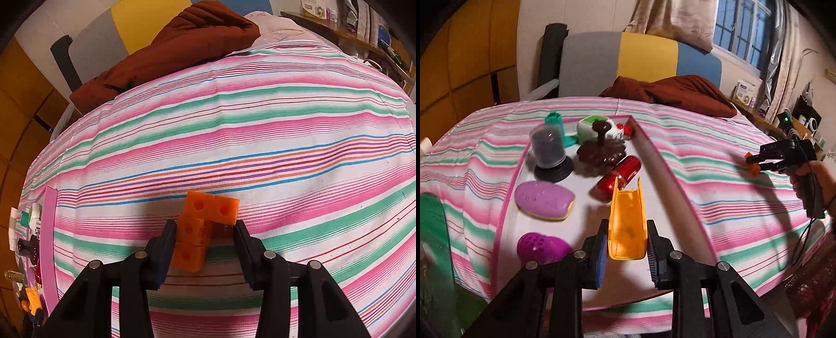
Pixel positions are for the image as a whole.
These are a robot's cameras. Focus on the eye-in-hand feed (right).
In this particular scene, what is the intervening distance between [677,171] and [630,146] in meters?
0.090

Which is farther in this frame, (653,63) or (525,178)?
(653,63)

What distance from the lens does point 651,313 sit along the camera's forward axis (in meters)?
0.104

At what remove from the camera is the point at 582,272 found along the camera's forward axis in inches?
2.63

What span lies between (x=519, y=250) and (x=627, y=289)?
9.3 centimetres

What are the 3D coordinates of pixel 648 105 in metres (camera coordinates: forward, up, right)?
(0.460, 0.241, 0.071)

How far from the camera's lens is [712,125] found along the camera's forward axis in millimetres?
436

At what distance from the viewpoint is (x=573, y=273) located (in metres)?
0.062

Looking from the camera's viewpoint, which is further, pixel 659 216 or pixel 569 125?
pixel 569 125

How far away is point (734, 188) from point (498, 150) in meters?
0.446

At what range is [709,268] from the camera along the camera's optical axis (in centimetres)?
6.7

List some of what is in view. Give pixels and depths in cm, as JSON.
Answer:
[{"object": "knob", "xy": [601, 151], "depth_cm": 18.9}, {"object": "red cylinder", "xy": [627, 168], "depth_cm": 18.9}, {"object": "white tray", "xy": [670, 182], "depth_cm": 18.5}]

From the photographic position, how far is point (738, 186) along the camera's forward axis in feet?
0.749

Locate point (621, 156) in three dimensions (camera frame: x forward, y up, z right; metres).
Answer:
(0.198, 0.032, -0.006)

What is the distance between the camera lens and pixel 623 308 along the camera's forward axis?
106mm

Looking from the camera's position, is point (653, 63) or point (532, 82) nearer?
point (653, 63)

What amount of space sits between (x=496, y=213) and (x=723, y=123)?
67.5cm

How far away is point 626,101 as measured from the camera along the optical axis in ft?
1.505
